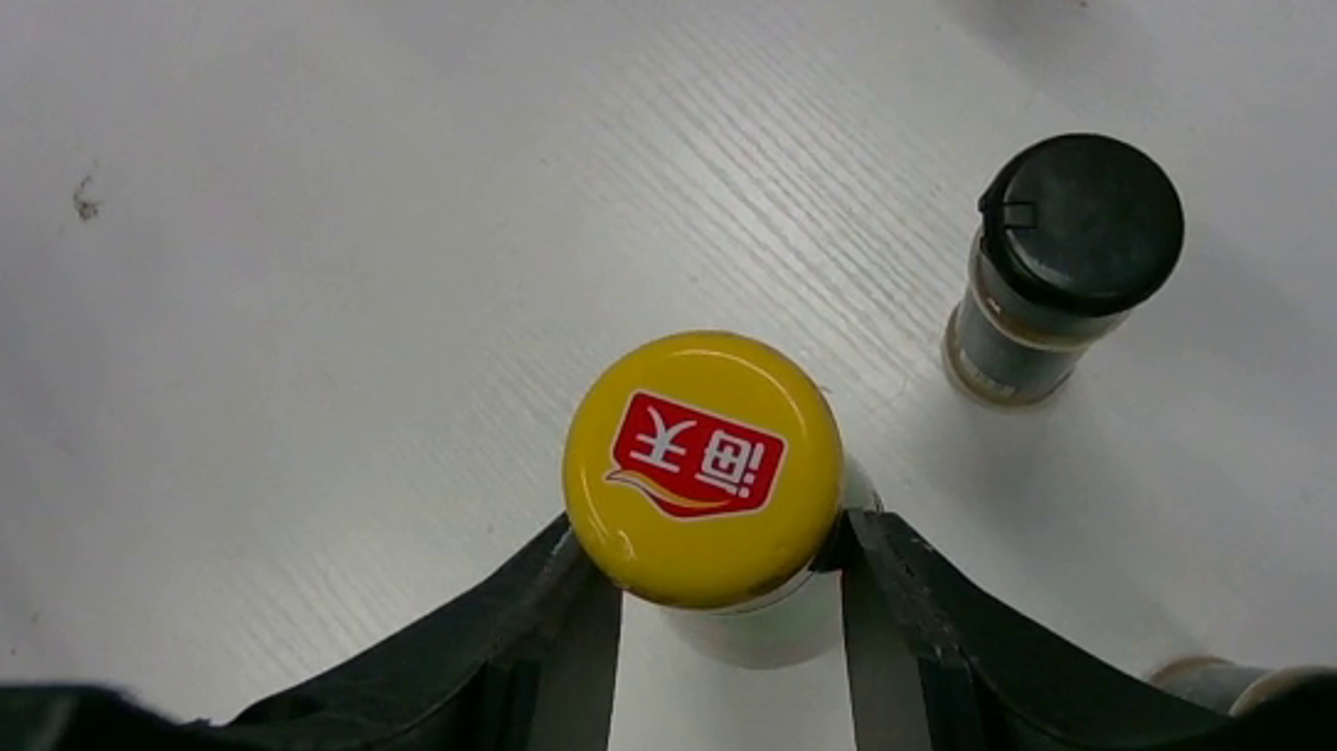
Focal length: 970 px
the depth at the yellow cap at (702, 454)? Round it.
~11 cm
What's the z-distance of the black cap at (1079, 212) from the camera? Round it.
~20 cm
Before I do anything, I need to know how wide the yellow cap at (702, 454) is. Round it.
~3 cm
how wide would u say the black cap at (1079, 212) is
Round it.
~4 cm
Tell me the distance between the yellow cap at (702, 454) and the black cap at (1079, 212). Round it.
~12 cm
